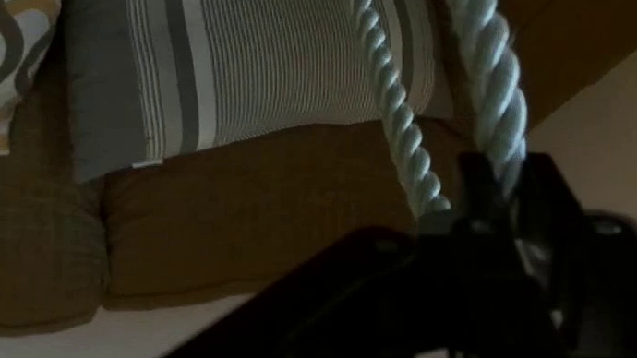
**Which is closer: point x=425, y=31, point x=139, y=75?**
point x=139, y=75

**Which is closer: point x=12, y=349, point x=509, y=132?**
point x=509, y=132

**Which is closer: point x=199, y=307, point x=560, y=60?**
point x=560, y=60

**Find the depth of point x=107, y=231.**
approximately 1044 mm

